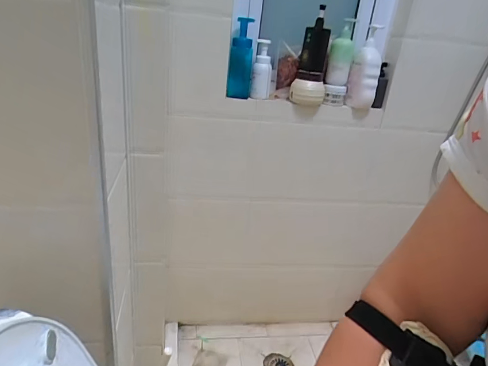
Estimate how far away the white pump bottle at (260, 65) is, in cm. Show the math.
Opposite edges: (265, 39), (259, 99)
Actual size ≈ 20.3 cm
Apparent size = √((265 − 259)² + (99 − 39)²) = 60 px
Focal length ≈ 360 px
Distance = focal length × actual size / apparent size = 360 × 20.3 / 60 = 121.8 cm
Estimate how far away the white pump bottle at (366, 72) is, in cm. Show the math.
Opposite edges: (375, 24), (357, 108)
Actual size ≈ 29.6 cm
Apparent size = √((375 − 357)² + (108 − 24)²) = 86 px
Distance = focal length × actual size / apparent size = 360 × 29.6 / 86 = 123.9 cm
